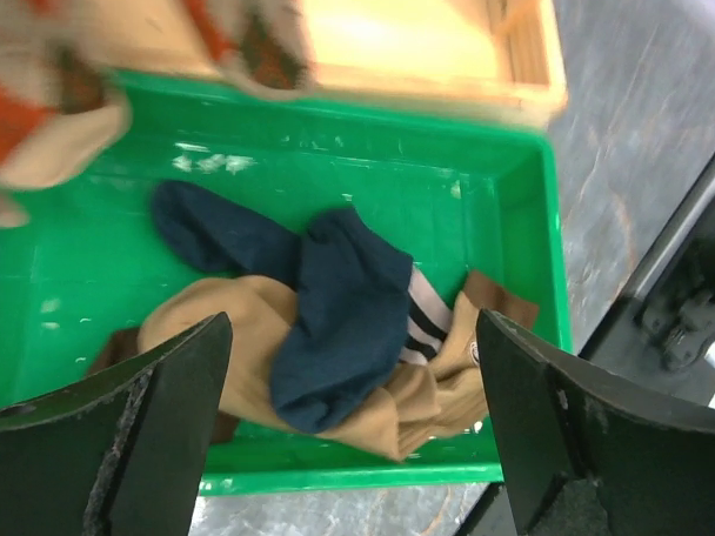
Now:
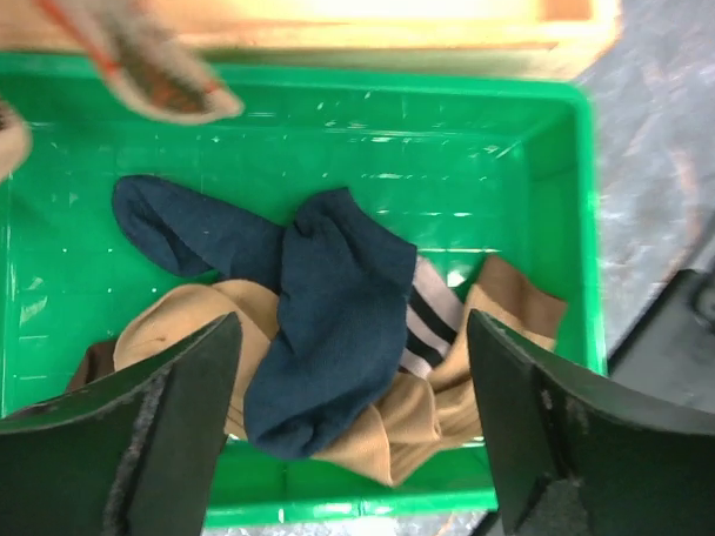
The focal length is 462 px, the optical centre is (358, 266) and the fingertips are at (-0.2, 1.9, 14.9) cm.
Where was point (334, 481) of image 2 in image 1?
[343, 456]
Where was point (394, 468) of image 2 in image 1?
[401, 445]
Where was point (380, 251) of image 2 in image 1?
[382, 258]
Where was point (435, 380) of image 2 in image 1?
[431, 371]
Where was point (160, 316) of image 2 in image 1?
[188, 301]
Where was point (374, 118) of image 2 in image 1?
[377, 149]
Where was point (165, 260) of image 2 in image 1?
[192, 255]
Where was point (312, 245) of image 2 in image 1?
[324, 250]
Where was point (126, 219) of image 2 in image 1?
[161, 218]
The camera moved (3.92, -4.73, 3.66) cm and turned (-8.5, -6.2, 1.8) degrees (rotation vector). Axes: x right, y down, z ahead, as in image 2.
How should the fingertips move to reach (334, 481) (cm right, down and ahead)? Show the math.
Match in image 1: (343, 456)
Lens distortion: small
With the camera's turn undone = (343, 456) rotated by (8.5, 6.2, -1.8) degrees = (397, 380)
Disparity in y = 380 − 481 = -101 px
Pixels from centre = 380 − 266 = 114 px
Depth = (focal length × move down − pixels from centre × move ahead) ÷ disparity = (462 × (-4.73) − 114 × 3.66) ÷ (-101) = (-2185.26 − 417.24) ÷ (-101) = -2602.5 ÷ (-101) = 25.8 cm
Right of the camera = (x − centre x) × depth ÷ focal length = (334 − 358) × 25.8 ÷ 462 = -1.3 cm
Down from the camera = (y − centre y) × depth ÷ focal length = (481 − 266) × 25.8 ÷ 462 = 12.0 cm
From the fingertips = (right, down, depth) − fingertips = (-1.3, 12.0, 25.8) − (-0.2, 1.9, 14.9) = (-1.1, 10.1, 10.9) cm
If I closed now, would that point be between the fingertips? no
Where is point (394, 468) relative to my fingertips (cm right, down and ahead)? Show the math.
Match in image 1: (401, 445)
Lens distortion: small
With the camera's turn undone = (401, 445) rotated by (8.5, 6.2, -1.8) degrees = (454, 370)
Disparity in y = 370 − 468 = -98 px
Pixels from centre = 370 − 266 = 104 px
Depth = (focal length × move down − pixels from centre × move ahead) ÷ disparity = (462 × (-4.73) − 104 × 3.66) ÷ (-98) = (-2185.26 − 380.64) ÷ (-98) = -2565.9 ÷ (-98) = 26.2 cm
Right of the camera ≈ 2.1 cm
Down from the camera ≈ 11.6 cm
From the fingertips = (right, down, depth) − fingertips = (2.1, 11.6, 26.2) − (-0.2, 1.9, 14.9) = (2.3, 9.7, 11.3) cm
If I closed now, would that point be between the fingertips? no
